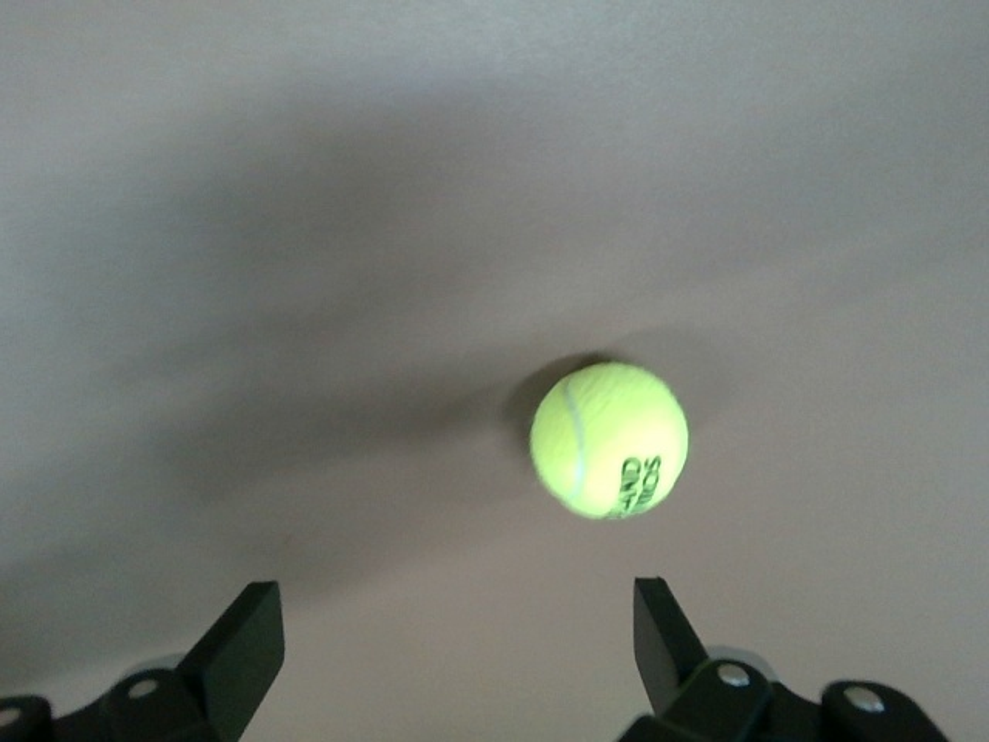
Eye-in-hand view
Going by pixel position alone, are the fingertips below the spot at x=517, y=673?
no
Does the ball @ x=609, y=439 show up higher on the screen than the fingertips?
yes
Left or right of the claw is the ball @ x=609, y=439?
right
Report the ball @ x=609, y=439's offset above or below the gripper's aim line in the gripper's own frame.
2.3 centimetres up
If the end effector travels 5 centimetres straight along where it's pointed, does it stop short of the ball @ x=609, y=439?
yes
